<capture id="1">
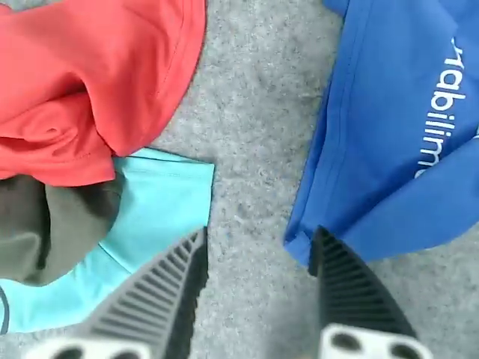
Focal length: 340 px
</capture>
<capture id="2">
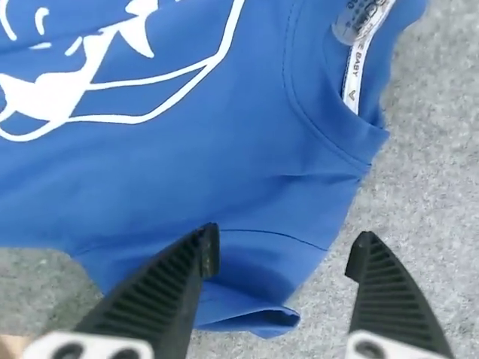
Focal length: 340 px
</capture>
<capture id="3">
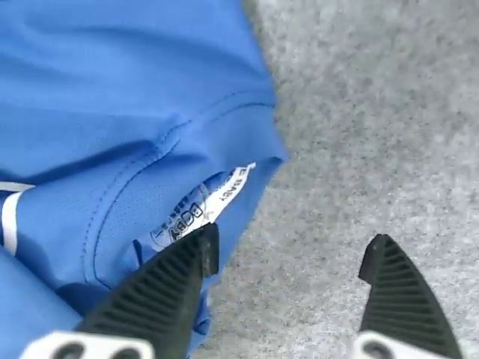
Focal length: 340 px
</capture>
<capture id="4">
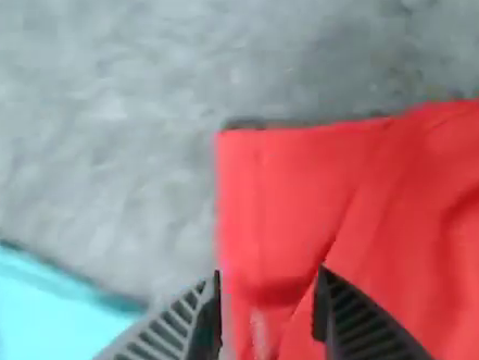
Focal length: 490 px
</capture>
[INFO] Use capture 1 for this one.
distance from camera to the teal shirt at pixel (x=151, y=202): 25.8 cm
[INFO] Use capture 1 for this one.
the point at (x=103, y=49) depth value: 19.9 cm
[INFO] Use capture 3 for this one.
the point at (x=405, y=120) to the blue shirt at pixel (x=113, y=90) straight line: 11.3 cm
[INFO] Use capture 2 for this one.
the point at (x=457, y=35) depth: 18.8 cm
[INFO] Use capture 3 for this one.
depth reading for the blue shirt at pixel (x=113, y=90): 12.1 cm
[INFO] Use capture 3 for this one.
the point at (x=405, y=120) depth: 13.6 cm
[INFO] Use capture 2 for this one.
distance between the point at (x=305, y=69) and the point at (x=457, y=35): 9.0 cm
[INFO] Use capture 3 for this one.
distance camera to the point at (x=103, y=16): 11.2 cm
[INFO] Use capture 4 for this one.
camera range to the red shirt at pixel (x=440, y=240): 22.1 cm
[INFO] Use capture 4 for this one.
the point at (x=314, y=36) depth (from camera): 22.4 cm
